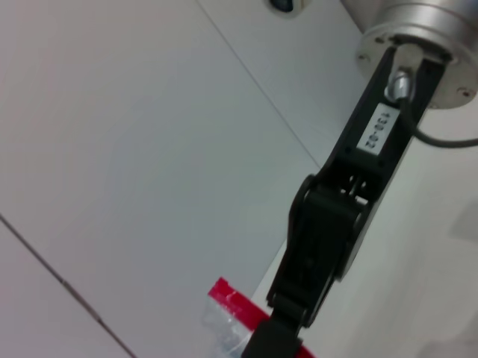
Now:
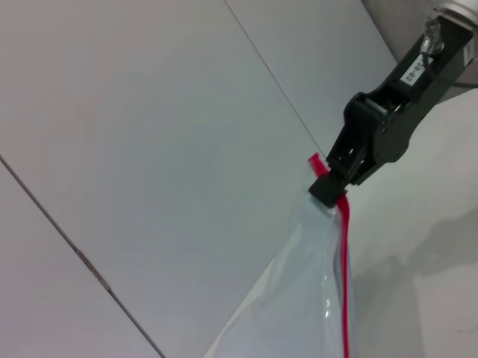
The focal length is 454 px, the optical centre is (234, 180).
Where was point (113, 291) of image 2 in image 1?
[103, 321]
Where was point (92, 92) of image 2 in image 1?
[67, 112]
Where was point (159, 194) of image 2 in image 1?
[145, 213]
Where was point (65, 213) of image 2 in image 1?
[46, 243]
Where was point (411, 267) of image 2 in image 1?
[412, 272]
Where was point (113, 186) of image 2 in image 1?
[96, 209]
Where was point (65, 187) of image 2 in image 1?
[44, 215]
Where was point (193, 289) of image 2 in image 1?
[188, 309]
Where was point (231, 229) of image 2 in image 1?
[223, 242]
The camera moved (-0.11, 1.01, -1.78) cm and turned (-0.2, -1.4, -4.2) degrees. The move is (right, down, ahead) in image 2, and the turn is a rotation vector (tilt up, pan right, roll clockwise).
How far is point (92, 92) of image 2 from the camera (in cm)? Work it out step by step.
Same point in image 1: (67, 112)
Lens distortion: small
With the camera's turn undone = (67, 112) rotated by (0.2, 1.4, 4.2) degrees = (85, 99)
Disparity in x = 85 − 92 = -7 px, too small to triangulate
Estimated depth ≈ 43.4 cm
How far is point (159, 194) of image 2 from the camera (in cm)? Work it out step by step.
Same point in image 1: (145, 213)
Lens distortion: small
With the camera's turn undone = (145, 213) rotated by (0.2, 1.4, 4.2) degrees = (154, 205)
Disparity in y = 205 − 194 = 11 px
Pixels from centre = 205 − 180 = 25 px
Depth = (focal length × move down − pixels from centre × move ahead) / disparity = (454 × 1.01 − 25 × (-1.78)) / 11 = (458.54 − (-44.5)) / 11 = 503.04 / 11 = 45.7 cm
